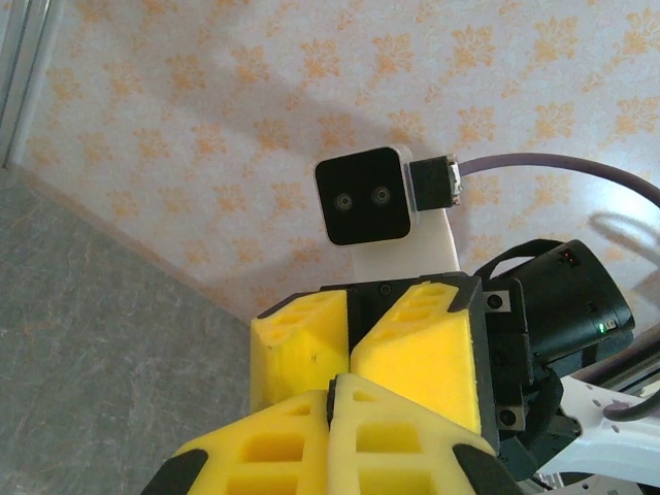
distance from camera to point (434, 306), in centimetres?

12.1 centimetres

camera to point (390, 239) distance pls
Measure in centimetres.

18.5 centimetres

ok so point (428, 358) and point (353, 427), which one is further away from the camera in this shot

Point (428, 358)

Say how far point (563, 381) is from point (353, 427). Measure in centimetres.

29.9 centimetres

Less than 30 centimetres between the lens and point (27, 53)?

No

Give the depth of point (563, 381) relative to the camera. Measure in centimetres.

30.2 centimetres

